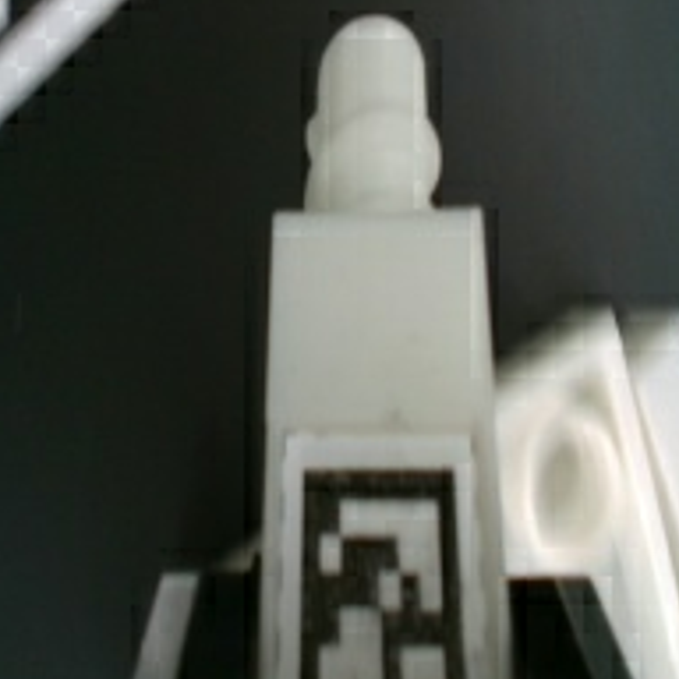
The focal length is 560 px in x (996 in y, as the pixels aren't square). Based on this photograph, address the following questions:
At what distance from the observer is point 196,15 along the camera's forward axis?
0.204 meters

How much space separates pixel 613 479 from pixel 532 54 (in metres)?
0.090

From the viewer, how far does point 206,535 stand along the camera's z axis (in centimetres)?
20.7

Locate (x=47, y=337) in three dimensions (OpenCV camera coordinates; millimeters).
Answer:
(-106, 0, 204)

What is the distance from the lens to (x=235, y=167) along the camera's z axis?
8.08 inches

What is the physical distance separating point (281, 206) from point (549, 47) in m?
0.105

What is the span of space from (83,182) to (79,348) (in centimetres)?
3.4

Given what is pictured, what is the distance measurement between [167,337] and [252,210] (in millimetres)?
41

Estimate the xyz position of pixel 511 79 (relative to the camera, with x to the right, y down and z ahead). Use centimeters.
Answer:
(6.4, -5.5, 20.8)

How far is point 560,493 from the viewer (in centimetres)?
20.3

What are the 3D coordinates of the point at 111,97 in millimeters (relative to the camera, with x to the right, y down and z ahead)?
(-83, -50, 203)

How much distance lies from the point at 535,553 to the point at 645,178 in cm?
9.1

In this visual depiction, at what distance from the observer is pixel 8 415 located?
204 millimetres

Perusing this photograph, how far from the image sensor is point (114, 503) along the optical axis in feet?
0.674

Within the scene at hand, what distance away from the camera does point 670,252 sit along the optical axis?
0.690 feet

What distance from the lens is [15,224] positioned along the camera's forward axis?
7.98 inches

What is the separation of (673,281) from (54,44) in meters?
0.233

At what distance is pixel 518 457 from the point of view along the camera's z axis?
18.6 centimetres
